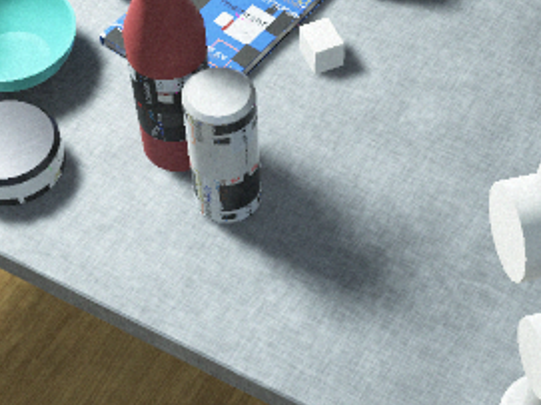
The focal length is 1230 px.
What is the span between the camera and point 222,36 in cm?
107.0

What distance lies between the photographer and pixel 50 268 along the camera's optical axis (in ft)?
3.138

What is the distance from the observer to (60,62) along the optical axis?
1.029 metres

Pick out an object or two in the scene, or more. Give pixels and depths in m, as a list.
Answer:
- can [8,152]: 0.976 m

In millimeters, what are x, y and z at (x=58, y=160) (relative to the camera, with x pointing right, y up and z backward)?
(-166, 33, -988)

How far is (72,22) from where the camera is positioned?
1.042 metres

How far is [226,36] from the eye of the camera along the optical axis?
1070 mm

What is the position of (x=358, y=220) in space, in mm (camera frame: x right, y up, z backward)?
(70, -14, -974)

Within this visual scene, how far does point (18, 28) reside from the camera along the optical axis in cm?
108.8

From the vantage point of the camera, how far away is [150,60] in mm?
894

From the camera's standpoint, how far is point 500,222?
2.052ft
